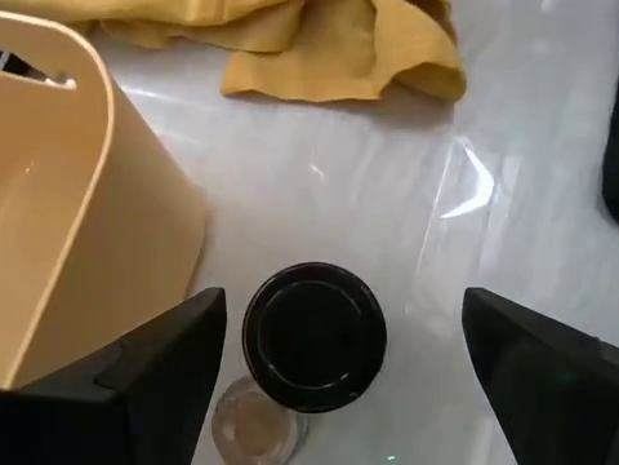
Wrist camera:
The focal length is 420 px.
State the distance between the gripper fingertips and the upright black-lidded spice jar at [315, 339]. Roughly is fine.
2 cm.

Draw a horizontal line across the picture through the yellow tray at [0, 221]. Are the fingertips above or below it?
Below.

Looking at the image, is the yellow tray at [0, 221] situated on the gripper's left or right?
Left.

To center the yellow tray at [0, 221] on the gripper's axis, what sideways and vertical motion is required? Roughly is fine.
Left: 22 cm, down: 3 cm.

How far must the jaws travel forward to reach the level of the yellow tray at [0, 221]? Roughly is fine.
16 cm.

